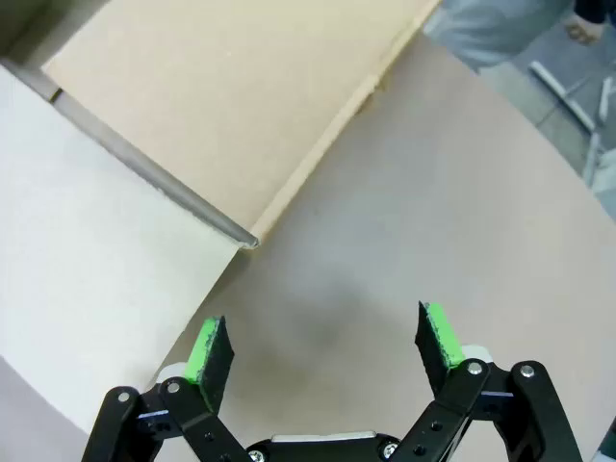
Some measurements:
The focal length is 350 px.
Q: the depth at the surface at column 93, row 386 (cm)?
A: Estimated at 12.8 cm.
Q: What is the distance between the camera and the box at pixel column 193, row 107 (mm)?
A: Roughly 129 mm.
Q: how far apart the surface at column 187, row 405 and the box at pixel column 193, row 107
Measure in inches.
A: Approximately 4.3 in.
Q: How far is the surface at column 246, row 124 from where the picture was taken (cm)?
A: I'd estimate 13.7 cm.
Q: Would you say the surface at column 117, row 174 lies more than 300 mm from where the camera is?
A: no
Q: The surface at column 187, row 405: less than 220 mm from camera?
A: yes
